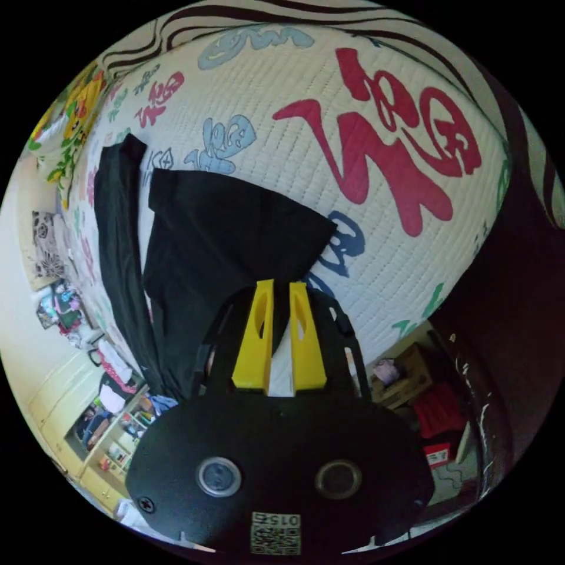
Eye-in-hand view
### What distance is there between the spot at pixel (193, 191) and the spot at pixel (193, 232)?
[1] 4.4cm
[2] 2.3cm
1

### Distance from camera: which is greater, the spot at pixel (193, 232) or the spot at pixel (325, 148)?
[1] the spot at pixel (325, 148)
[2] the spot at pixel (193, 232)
2

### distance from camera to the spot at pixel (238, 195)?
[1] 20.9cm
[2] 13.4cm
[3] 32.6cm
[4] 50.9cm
2

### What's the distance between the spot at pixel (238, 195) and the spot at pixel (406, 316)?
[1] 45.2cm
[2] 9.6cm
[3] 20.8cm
3

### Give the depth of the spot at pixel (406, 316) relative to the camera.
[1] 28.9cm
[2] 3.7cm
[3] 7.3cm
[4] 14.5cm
4

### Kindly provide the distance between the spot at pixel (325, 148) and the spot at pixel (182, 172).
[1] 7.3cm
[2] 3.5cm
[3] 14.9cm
3

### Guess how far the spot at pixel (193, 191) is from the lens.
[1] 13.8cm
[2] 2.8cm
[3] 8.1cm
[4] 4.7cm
1

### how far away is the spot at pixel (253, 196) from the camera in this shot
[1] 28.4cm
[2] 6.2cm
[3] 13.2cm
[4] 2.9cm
3

